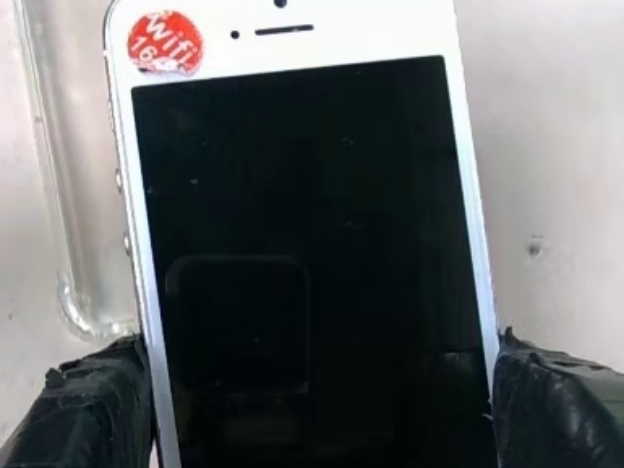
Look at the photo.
How wide should I open the fingers to get around the small red round sticker?
roughly 0.012 m
Depth of the small red round sticker from the viewer?
roughly 0.101 m
